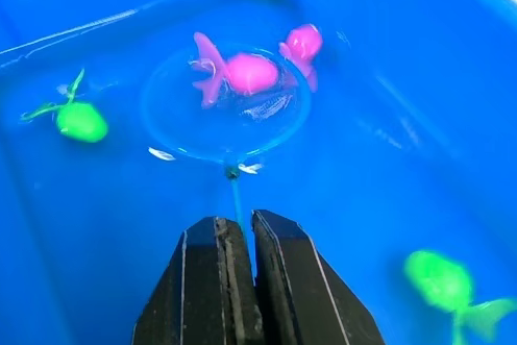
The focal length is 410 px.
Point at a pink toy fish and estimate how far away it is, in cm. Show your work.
Position in the image: (249, 73)
Endpoints: (201, 69), (277, 69)
Size in pixels = 277 - 201 = 76 px
Actual size ~ 3.4 cm
Distance = focal length * actual size / size in pixels = 410 * 3.4 / 76 = 18.3 cm
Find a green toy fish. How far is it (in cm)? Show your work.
Position in the image: (443, 281)
Endpoints: (407, 258), (490, 340)
Size in pixels = sqrt((490 - 407)**2 + (340 - 258)**2) = 117 px
Actual size ~ 3.7 cm
Distance = focal length * actual size / size in pixels = 410 * 3.7 / 117 = 13.0 cm
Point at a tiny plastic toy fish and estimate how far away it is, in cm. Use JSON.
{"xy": [79, 122], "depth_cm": 16.2}
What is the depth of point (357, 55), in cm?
19.1
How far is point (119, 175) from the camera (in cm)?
16.6
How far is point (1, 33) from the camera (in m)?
0.182
